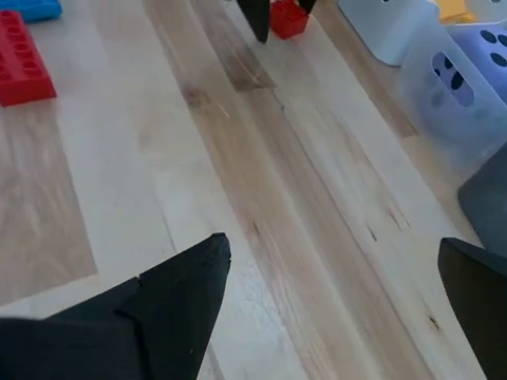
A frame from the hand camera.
> If I rotate the picture 90 degrees clockwise, is the gripper above or below the red block at pixel <3, 46>?
A) above
B) below
B
> Turned upside down by a half turn, would the image show the red block at pixel <3, 46> in its right half?
A) no
B) yes
B
